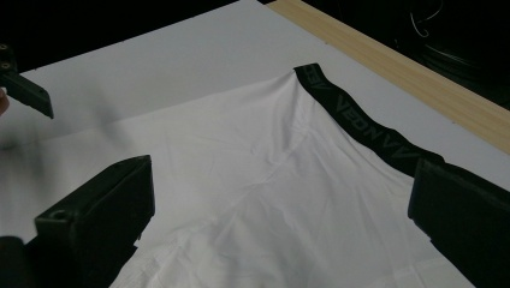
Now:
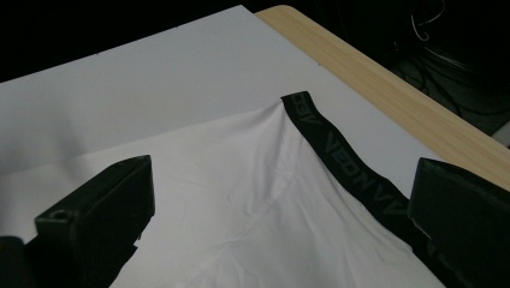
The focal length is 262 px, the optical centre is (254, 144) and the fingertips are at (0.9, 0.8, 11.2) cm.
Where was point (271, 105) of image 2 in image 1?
[284, 74]
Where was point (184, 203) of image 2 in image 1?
[211, 156]
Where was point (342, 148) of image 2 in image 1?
[351, 108]
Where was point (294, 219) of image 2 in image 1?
[311, 164]
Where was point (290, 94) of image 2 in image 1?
[302, 65]
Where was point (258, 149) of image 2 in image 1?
[274, 111]
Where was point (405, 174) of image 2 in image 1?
[411, 127]
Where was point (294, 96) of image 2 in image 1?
[305, 67]
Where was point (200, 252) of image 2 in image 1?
[229, 193]
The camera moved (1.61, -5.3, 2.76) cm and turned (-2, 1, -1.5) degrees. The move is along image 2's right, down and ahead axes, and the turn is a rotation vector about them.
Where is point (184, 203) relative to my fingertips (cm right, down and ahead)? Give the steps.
Match in image 1: (211, 156)
Lens distortion: small
Corrected for the turn = (211, 156) rotated by (2, -1, 1.5) degrees = (206, 146)
Parallax in y = 146 - 203 = -57 px
Pixels from centre = 146 - 144 = 2 px
Depth = (focal length · move down - pixels from centre · move ahead) / parallax = (262 · (-5.3) - 2 · 2.76) / (-57) = (-1388.6 - 5.52) / (-57) = -1394.12 / (-57) = 24.5 cm
Right of the camera = (x - centre x) · depth / focal length = (184 - 254) · 24.5 / 262 = -6.5 cm
Down from the camera = (y - centre y) · depth / focal length = (203 - 144) · 24.5 / 262 = 5.5 cm
Offset = (right, down, depth) - fingertips = (-6.5, 5.5, 24.5) - (0.9, 0.8, 11.2) = (-7.4, 4.7, 13.3) cm
Between the fingers? no
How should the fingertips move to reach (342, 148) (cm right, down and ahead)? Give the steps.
Match in image 1: (351, 108)
Lens distortion: small
Corrected for the turn = (351, 108) rotated by (2, -1, 1.5) degrees = (347, 101)
Parallax in y = 101 - 148 = -47 px
Pixels from centre = 101 - 144 = -43 px
Depth = (focal length · move down - pixels from centre · move ahead) / parallax = (262 · (-5.3) - (-43) · 2.76) / (-47) = (-1388.6 - (-118.68)) / (-47) = -1269.92 / (-47) = 27.0 cm
Right of the camera = (x - centre x) · depth / focal length = (342 - 254) · 27.0 / 262 = 9.1 cm
Down from the camera = (y - centre y) · depth / focal length = (148 - 144) · 27.0 / 262 = 0.4 cm
Offset = (right, down, depth) - fingertips = (9.1, 0.4, 27.0) - (0.9, 0.8, 11.2) = (8.2, -0.4, 15.8) cm
Between the fingers? no
